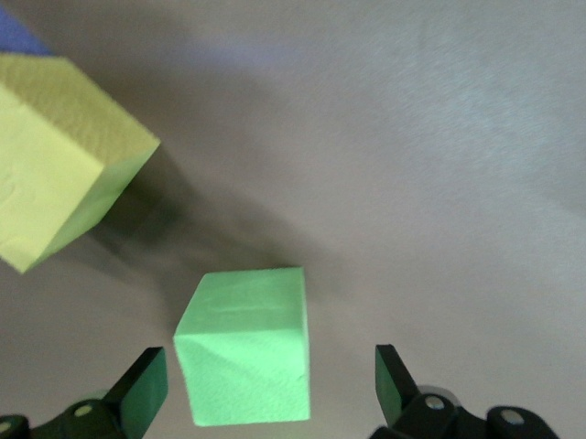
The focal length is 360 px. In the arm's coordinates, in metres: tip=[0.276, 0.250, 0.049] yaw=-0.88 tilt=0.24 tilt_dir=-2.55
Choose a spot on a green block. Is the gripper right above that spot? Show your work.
Green block: at (244, 344)
Where the gripper would land: (271, 349)
Error right in the image ≈ -0.010 m
Error up in the image ≈ 0.013 m
Image right, in the arm's axes = (cos(yaw), sin(yaw)) = (cos(-0.88), sin(-0.88)) = (0.637, -0.771)
Image up, in the arm's axes = (-sin(yaw), cos(yaw)) = (0.771, 0.637)
Move = error right * image right + error up * image up = -0.010 * (0.637, -0.771) + 0.013 * (0.771, 0.637) = (0.004, 0.016) m
Goal = tip + move = (0.276, 0.250) + (0.004, 0.016) = (0.280, 0.266) m
Length of the move = sqrt(0.004^2 + 0.016^2) = 0.016 m
Lined up (within 0.02 m)? 0.016 < 0.02, so yes
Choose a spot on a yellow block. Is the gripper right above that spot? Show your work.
Yellow block: at (54, 187)
Where the gripper would land: (271, 349)
Error right in the image ≈ -0.077 m
Error up in the image ≈ 0.082 m
Image right, in the arm's axes = (cos(yaw), sin(yaw)) = (cos(-0.88), sin(-0.88)) = (0.637, -0.771)
Image up, in the arm's axes = (-sin(yaw), cos(yaw)) = (0.771, 0.637)
Move = error right * image right + error up * image up = -0.077 * (0.637, -0.771) + 0.082 * (0.771, 0.637) = (0.014, 0.112) m
Goal = tip + move = (0.276, 0.250) + (0.014, 0.112) = (0.290, 0.362) m
Length of the move = sqrt(0.014^2 + 0.112^2) = 0.113 m
Lined up (within 0.02 m)? 0.113 >= 0.02, so no
